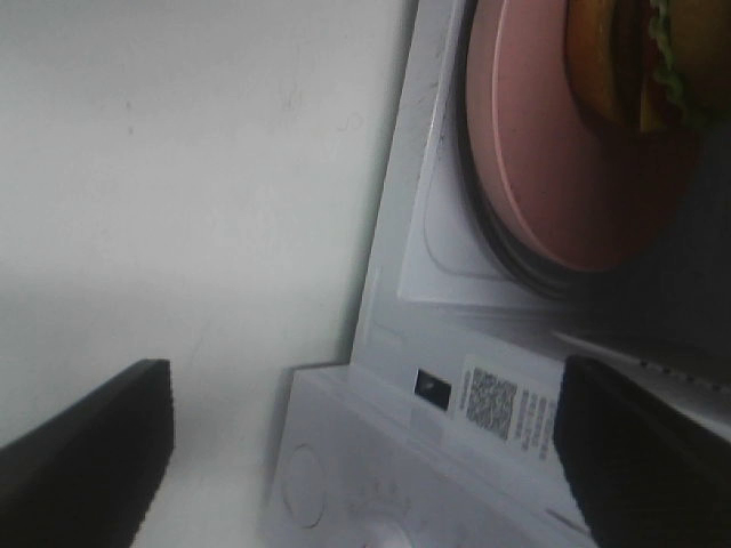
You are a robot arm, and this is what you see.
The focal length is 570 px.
Sorting by position in the frame with the lowest in the image listed first, which of the burger or the round button at pixel 303,485 comes first? Answer: the round button
If a hook dragged the burger horizontally until it lined up with the picture's centre, would it move left or right? Answer: left
Would turning the camera left swing it toward or away from the burger? Answer: away from
